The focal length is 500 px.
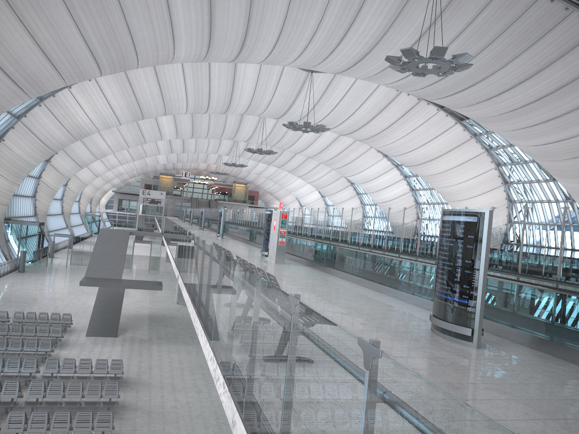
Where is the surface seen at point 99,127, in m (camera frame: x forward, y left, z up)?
(44.95, 17.01, 7.98)

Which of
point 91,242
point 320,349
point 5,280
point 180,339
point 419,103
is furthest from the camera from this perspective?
point 91,242

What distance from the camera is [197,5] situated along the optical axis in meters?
24.9

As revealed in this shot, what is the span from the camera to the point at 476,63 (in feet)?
98.8

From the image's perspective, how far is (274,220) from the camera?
58.2ft

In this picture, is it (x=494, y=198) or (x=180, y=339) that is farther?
(x=494, y=198)

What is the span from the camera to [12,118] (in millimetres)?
37977

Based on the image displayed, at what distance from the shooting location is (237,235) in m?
32.3

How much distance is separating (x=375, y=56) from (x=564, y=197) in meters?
25.2

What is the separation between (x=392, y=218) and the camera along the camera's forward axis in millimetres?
15128

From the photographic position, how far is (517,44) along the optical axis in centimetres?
2846

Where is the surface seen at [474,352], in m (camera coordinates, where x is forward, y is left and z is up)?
(6.50, -2.40, -1.76)

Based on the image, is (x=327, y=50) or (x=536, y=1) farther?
(x=327, y=50)

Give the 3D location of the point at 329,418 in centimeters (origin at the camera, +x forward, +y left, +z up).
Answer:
(203, -16, -81)

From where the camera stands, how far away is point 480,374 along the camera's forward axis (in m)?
5.46

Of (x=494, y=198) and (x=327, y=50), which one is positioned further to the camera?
(x=494, y=198)

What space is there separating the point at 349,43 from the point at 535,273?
2293 cm

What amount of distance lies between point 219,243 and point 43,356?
9922 millimetres

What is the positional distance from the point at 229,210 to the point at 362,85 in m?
16.6

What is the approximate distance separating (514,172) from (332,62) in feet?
84.1

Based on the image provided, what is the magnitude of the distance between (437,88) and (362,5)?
1027 cm

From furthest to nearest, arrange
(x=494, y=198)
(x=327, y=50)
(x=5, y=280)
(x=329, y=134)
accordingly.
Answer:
1. (x=329, y=134)
2. (x=494, y=198)
3. (x=5, y=280)
4. (x=327, y=50)

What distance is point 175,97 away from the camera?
43.8 metres
